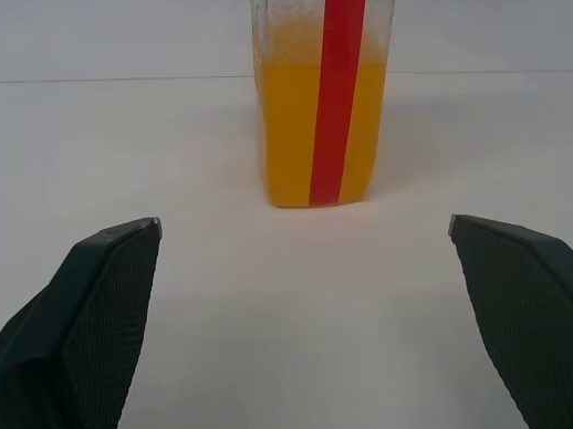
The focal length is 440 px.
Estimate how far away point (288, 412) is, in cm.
11.0
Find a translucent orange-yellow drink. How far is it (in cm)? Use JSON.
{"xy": [294, 116], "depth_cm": 15.4}
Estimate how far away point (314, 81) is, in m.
0.148
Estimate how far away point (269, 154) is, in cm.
16.2
